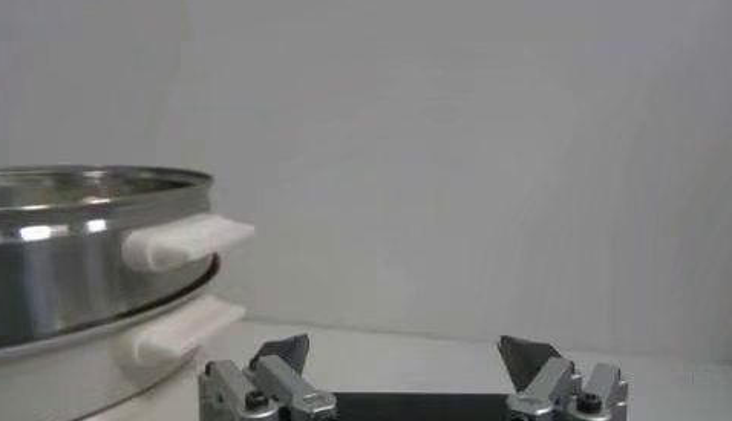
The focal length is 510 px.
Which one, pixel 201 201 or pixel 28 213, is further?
pixel 201 201

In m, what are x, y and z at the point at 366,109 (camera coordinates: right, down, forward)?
(0.002, -0.119, 0.606)

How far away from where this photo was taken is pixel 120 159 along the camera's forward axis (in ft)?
2.350

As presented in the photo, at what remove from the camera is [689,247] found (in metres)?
0.524

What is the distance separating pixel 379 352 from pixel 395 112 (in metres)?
0.279

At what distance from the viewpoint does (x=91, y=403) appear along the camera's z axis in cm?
30.5

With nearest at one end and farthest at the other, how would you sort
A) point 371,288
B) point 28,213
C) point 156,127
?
point 28,213
point 371,288
point 156,127

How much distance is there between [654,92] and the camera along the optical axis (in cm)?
51.0

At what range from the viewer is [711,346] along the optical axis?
532 millimetres

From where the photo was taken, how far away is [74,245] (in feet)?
0.931

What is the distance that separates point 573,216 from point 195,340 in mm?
415

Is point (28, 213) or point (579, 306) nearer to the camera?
point (28, 213)

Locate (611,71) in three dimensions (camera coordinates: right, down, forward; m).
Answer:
(0.254, -0.143, 0.519)

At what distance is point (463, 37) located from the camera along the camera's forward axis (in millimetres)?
557

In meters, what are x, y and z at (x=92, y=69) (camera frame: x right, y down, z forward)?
(-0.371, -0.191, 0.707)

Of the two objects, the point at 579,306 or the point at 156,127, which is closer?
the point at 579,306

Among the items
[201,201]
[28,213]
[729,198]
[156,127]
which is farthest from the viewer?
[156,127]

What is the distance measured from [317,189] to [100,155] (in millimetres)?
329

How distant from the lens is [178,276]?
35.3 cm

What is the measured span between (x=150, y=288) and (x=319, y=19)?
0.402m

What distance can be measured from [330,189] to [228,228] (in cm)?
28.5

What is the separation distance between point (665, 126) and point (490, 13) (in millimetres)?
216

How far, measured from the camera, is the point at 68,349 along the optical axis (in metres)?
0.289
